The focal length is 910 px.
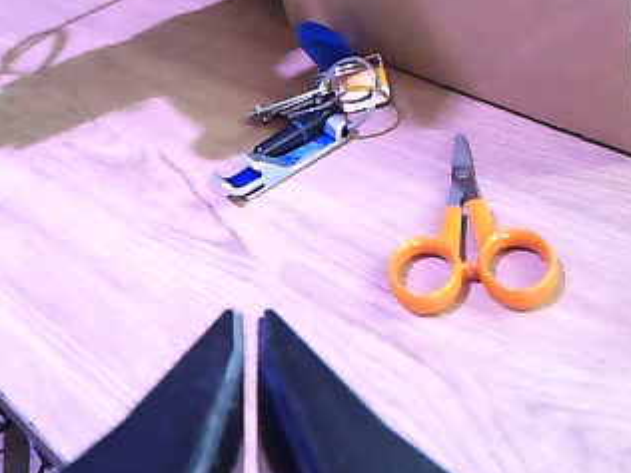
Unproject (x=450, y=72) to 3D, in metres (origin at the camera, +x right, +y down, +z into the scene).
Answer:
(0.058, -0.071, 0.393)

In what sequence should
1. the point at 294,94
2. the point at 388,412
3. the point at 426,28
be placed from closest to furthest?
the point at 388,412, the point at 426,28, the point at 294,94

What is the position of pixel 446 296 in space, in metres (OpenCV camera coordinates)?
(0.042, 0.019, 0.302)

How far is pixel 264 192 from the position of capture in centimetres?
37.1

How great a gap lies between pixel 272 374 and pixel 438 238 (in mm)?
217

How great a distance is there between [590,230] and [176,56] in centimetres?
24.7

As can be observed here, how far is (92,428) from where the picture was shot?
29.6 centimetres

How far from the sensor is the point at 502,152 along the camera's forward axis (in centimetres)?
36.1

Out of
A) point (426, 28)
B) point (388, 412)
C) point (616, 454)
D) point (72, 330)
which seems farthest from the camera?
point (426, 28)

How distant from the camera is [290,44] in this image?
18.11 inches

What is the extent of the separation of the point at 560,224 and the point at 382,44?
13.7cm

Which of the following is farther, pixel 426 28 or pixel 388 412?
pixel 426 28

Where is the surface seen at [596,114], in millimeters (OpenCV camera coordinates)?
(103, -45, 343)

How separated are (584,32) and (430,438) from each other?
151mm

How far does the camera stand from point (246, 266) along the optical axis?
33.9 cm

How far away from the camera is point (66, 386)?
31.2 centimetres

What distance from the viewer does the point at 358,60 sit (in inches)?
15.96

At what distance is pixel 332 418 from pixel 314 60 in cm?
33.9

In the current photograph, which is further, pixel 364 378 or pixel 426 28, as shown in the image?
pixel 426 28

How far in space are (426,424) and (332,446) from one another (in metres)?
0.18

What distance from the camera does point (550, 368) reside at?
28.0cm

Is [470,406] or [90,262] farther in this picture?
[90,262]

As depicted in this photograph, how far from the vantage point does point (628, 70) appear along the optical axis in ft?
1.04
